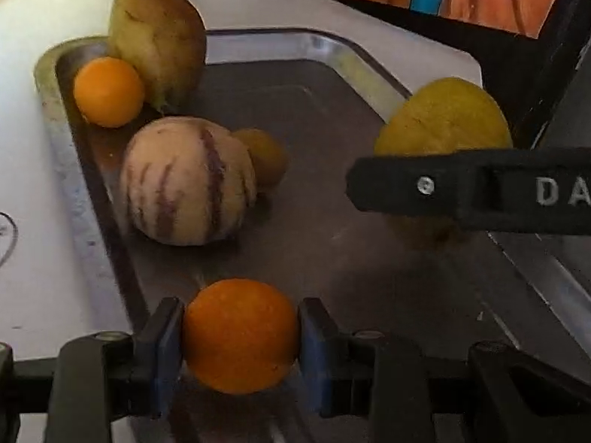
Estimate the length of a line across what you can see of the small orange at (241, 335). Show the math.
Real size ~ 3.1 cm
Opposite edges: (241, 278), (241, 395)
Size in the image = 395 - 278 = 117 px
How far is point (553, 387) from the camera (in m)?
0.077
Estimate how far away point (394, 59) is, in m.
0.433
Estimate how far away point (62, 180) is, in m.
0.221
